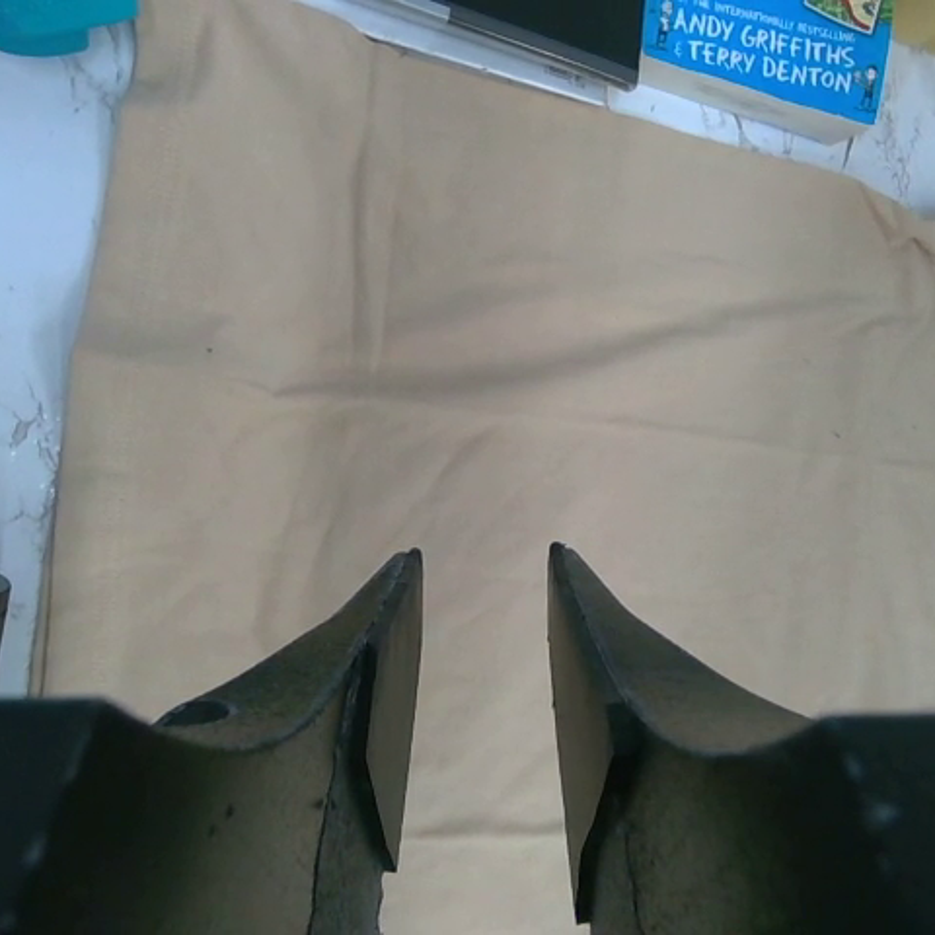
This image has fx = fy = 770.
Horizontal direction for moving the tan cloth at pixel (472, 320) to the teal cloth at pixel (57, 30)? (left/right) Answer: left
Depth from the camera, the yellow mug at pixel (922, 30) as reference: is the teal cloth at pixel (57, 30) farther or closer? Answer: closer
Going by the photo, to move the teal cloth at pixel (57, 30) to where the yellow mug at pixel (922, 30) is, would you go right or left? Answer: right
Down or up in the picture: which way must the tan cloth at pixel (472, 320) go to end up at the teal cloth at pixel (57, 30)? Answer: up
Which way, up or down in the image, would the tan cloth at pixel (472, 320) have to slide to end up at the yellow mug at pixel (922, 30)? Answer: up
